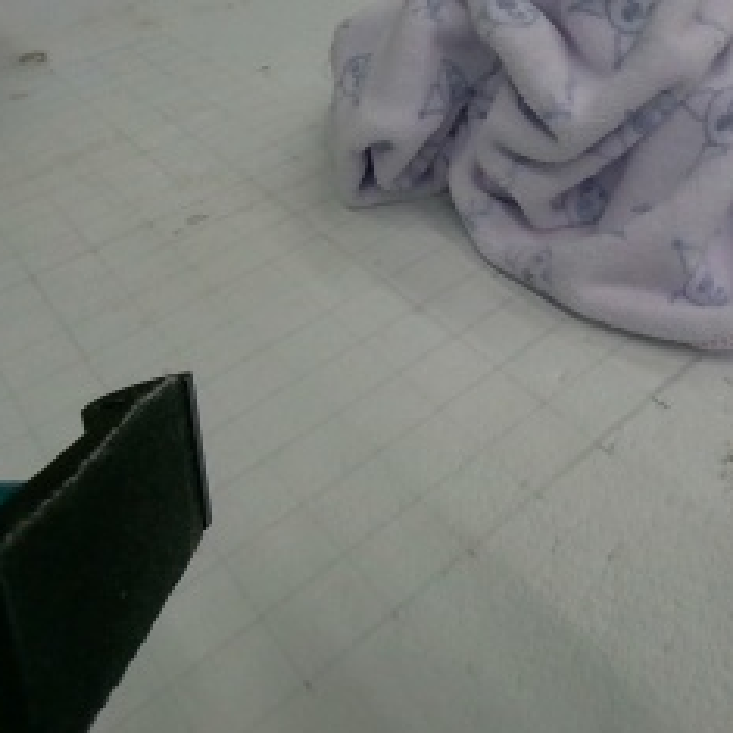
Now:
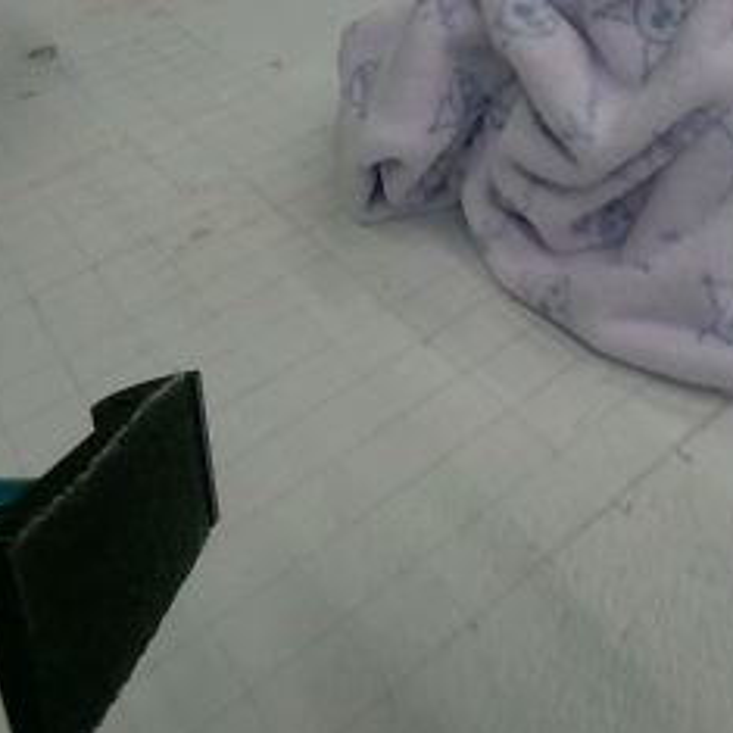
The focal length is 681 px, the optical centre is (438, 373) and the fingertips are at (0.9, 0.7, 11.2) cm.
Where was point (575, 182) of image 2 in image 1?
[555, 158]
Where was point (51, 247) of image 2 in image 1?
[50, 232]
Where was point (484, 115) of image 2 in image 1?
[468, 106]
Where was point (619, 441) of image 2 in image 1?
[600, 391]
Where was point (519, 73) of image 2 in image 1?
[502, 60]
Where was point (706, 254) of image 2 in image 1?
[675, 221]
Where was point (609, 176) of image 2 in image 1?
[586, 152]
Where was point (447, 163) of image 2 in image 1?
[433, 151]
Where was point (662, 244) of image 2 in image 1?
[636, 215]
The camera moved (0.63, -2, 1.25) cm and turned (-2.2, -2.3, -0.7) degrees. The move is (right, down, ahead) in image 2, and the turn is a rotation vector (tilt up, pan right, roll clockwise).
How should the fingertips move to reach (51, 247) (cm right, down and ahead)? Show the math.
Same point in image 1: (50, 232)
Lens distortion: small
With the camera's turn undone = (50, 232) rotated by (2.2, 2.3, 0.7) degrees = (84, 203)
Parallax in y = 203 − 247 = -44 px
Pixels from centre = 203 − 373 = -170 px
Depth = (focal length × move down − pixels from centre × move ahead) / parallax = (681 × (-2) − (-170) × 1.25) / (-44) = (-1362 − (-212.5)) / (-44) = -1149.5 / (-44) = 26.1 cm
Right of the camera ≈ -15.0 cm
Down from the camera ≈ -4.9 cm
Offset = (right, down, depth) − fingertips = (-15.0, -4.9, 26.1) − (0.9, 0.7, 11.2) = (-15.9, -5.6, 14.9) cm
Between the fingers? no
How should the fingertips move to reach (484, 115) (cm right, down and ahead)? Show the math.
Same point in image 1: (468, 106)
Lens distortion: small
With the camera's turn undone = (468, 106) rotated by (2.2, 2.3, 0.7) degrees = (500, 75)
Parallax in y = 75 − 115 = -40 px
Pixels from centre = 75 − 373 = -298 px
Depth = (focal length × move down − pixels from centre × move ahead) / parallax = (681 × (-2) − (-298) × 1.25) / (-40) = (-1362 − (-372.5)) / (-40) = -989.5 / (-40) = 24.7 cm
Right of the camera = (x − centre x) × depth / focal length = (484 − 438) × 24.7 / 681 = 1.7 cm
Down from the camera = (y − centre y) × depth / focal length = (115 − 373) × 24.7 / 681 = -9.4 cm
Offset = (right, down, depth) − fingertips = (1.7, -9.4, 24.7) − (0.9, 0.7, 11.2) = (0.8, -10.1, 13.5) cm
Between the fingers? no
